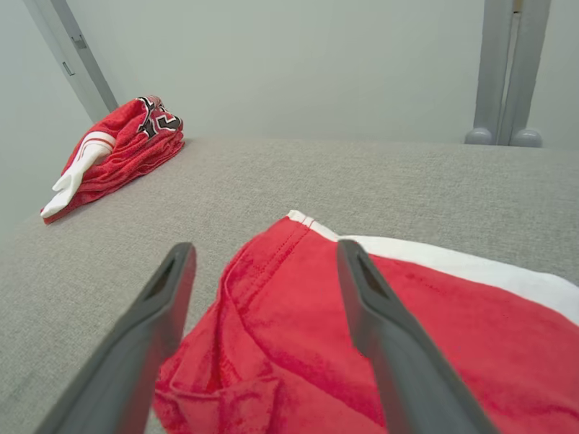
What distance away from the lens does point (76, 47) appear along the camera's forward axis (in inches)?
35.79

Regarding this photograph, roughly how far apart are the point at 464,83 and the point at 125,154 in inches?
20.64

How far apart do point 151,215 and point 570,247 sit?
34.5 centimetres

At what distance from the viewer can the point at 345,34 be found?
626mm

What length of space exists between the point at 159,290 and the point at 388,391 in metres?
0.056

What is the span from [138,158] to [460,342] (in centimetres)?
40.9

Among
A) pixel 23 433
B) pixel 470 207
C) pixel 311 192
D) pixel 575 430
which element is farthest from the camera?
pixel 311 192

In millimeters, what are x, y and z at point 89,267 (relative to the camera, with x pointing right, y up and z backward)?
(-188, -48, -316)

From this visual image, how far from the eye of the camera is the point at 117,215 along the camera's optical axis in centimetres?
38.2

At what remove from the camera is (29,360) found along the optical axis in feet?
0.822

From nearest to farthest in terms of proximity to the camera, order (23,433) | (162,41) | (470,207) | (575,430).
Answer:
(575,430) < (23,433) < (470,207) < (162,41)

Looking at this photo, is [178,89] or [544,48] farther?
[178,89]

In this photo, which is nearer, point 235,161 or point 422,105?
point 235,161

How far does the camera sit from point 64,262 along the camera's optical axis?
33.5 centimetres

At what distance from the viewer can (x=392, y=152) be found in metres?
0.383

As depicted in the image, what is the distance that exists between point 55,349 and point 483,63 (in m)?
0.655

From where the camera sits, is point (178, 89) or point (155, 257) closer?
point (155, 257)

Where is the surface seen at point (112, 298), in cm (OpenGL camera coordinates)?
(-14.6, -6.7, -27.8)

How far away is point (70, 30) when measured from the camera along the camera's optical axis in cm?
88.5

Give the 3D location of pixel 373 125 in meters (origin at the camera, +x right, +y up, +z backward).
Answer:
(0.160, 0.175, -0.706)

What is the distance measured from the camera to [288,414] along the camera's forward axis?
0.437ft

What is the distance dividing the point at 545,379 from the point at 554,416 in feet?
0.043

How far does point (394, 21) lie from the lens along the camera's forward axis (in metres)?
0.580
